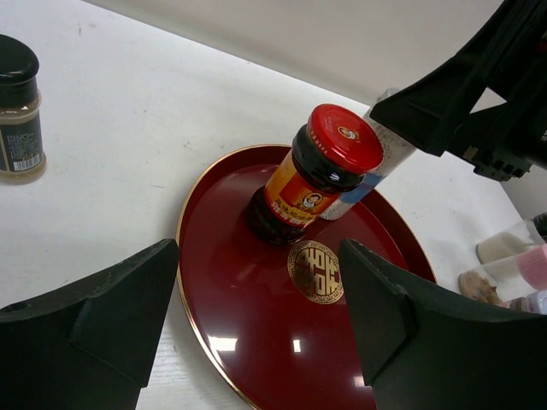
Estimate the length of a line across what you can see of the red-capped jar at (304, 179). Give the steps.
Physical size ≈ 13.9 cm
Edges: (255, 232), (362, 119)
Size in the image = sqrt((362 - 255)^2 + (232 - 119)^2) = 156 px
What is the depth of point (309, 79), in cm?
59.4
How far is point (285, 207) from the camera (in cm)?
29.0
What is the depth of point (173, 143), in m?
0.356
